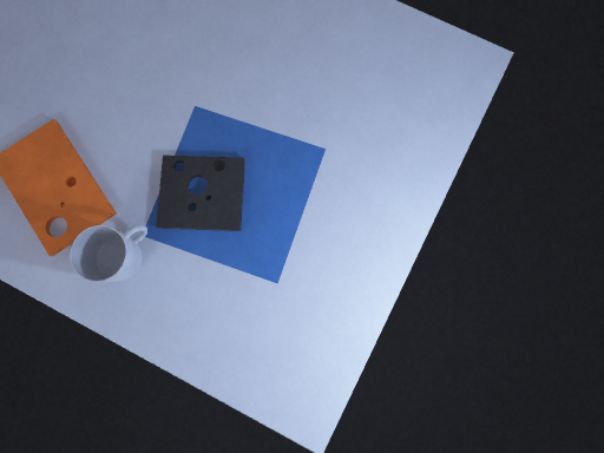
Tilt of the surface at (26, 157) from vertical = 90 degrees
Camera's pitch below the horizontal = 80 degrees
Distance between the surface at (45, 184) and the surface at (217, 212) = 318 millimeters
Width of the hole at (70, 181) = 20 millimeters
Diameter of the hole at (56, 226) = 39 millimeters
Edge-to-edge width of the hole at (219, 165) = 22 millimeters
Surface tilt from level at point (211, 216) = 0 degrees
